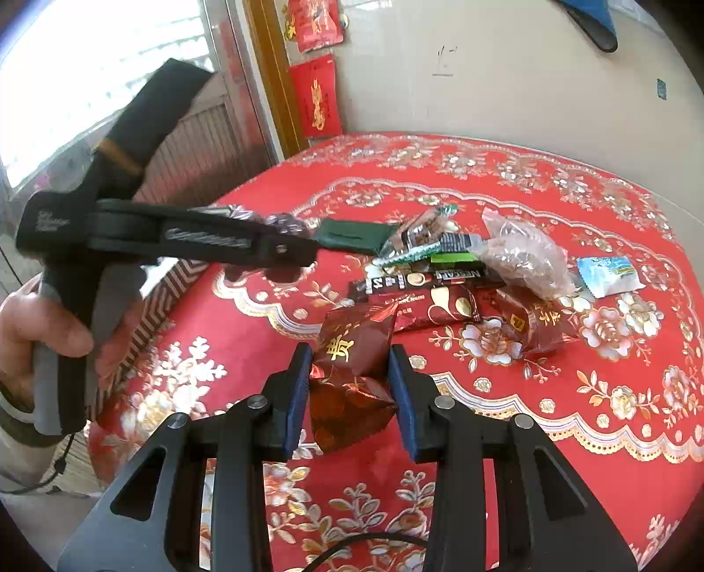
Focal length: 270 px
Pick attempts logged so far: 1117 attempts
**Find which of the surface at <248, 251> and the surface at <468, 210> lies farther from the camera. Tell me briefly.**
The surface at <468, 210> is farther.

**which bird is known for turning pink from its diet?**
The flamingo

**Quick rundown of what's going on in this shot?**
Two black gripper fingers with blue pads are around a shiny reddish-brown packet at a table with a red floral cloth. More wrapped snacks and a clear plastic bag are piled behind it. On the left a hand holds a black and grey handheld device, and red decorations hang on the wall at the back.

**Taking 0.2 metres as the threshold, is the foil packet seen at <352, 374> beyond it from the camera? Write 1 for yes and 0 for no.**
0

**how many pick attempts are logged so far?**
1117 pick attempts are logged so far.

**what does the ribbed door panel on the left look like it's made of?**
It looks like metal.

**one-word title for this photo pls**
Snacks

**how far behind the surface at <416, 511>, depth-wise, is the surface at <431, 141>? Give it in meters. Tell me briefly.**
Something like 0.414 metres.

